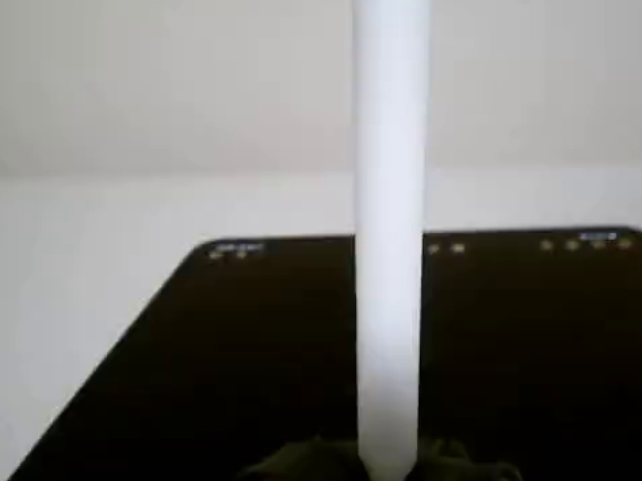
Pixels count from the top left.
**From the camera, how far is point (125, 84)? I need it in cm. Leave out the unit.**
36.7

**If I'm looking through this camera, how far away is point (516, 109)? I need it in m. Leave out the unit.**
0.351

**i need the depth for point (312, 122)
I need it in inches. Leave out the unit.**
14.3

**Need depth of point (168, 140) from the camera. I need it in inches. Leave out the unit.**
14.9

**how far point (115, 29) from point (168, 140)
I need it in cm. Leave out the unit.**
8.5

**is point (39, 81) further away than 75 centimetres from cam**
No

